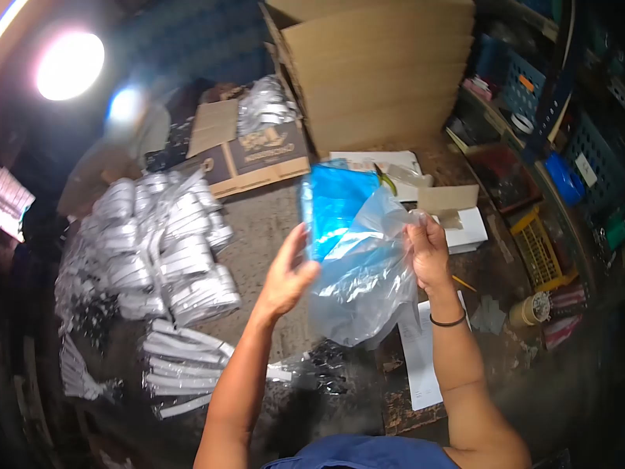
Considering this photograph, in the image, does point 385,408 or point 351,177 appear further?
point 351,177

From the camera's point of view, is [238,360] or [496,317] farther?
[496,317]

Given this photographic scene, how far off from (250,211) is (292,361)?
1.685 ft

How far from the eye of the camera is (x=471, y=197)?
0.599m

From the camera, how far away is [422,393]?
48.4cm

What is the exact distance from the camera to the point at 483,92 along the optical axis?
1.792 ft

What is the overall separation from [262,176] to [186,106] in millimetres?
762

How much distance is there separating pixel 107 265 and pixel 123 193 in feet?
0.942

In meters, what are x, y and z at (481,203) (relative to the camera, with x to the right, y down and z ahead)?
(0.617, -0.116, 0.712)

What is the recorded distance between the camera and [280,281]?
1.135 feet

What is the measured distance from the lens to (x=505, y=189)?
2.722ft

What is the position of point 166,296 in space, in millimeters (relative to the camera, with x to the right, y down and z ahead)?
(-444, 187, 618)

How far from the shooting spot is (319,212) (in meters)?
0.712

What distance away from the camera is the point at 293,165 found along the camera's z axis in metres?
0.718

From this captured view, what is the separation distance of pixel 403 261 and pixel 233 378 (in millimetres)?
309

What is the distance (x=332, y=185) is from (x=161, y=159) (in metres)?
0.888

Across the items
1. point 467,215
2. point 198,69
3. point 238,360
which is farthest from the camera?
point 198,69

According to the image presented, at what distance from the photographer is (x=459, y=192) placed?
0.601 meters

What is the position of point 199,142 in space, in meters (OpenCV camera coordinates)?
(-0.376, -0.312, 0.701)

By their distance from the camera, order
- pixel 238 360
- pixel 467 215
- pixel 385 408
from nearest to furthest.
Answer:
pixel 238 360 < pixel 385 408 < pixel 467 215

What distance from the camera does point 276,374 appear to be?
56.9 centimetres

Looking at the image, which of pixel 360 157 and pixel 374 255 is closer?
pixel 374 255

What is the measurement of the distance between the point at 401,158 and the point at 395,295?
656mm
